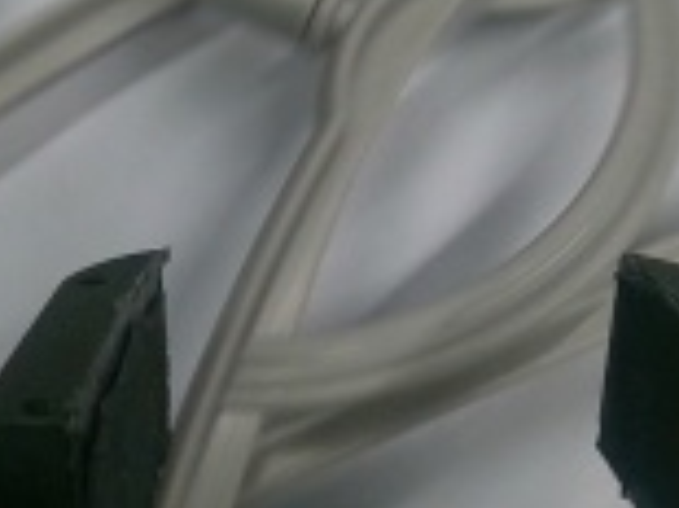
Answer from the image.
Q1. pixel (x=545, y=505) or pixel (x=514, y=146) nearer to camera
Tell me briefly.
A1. Pixel (x=545, y=505), by the look of it.

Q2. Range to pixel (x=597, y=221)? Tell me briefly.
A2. Looks like 0.141 meters.

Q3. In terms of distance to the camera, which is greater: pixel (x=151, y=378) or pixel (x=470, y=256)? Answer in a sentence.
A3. It's pixel (x=470, y=256).

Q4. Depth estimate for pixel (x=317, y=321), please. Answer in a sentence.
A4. I'd estimate 0.157 meters.

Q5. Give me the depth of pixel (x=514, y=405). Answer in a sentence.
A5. That's 0.155 meters.

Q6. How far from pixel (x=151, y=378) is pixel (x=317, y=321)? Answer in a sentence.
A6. I'd say 0.063 meters.

